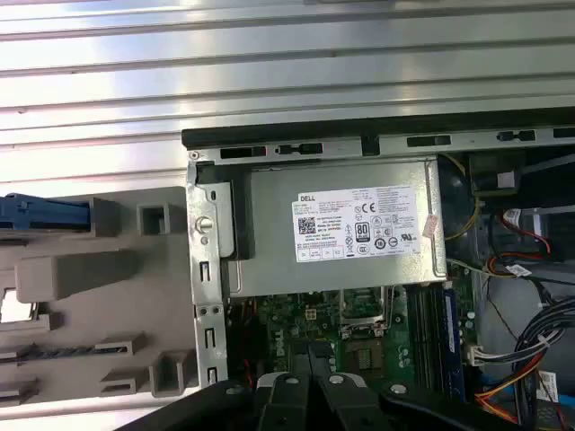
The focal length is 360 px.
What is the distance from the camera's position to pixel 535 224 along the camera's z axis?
29.8 cm

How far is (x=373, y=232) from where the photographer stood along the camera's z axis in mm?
220

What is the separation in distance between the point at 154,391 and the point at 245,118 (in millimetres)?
284

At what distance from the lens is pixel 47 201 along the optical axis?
27.3 cm

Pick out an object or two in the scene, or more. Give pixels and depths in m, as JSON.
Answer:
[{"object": "blue rail", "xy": [46, 212], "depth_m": 0.270}]

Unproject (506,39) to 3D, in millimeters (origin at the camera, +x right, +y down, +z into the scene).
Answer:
(245, -201, 391)

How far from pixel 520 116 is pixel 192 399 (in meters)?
0.232

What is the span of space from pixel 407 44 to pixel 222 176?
11.79 inches

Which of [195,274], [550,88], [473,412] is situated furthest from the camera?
[550,88]

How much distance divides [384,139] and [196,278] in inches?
5.43

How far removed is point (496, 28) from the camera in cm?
39.1

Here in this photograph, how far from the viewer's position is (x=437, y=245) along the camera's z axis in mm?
221

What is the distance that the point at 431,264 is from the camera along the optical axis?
220 mm

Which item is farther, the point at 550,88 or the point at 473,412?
the point at 550,88

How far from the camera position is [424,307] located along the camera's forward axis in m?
0.354

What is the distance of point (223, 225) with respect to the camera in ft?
0.676

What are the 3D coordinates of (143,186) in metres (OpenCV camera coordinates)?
(-0.151, -0.037, 0.376)

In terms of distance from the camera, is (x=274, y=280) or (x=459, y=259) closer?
(x=274, y=280)
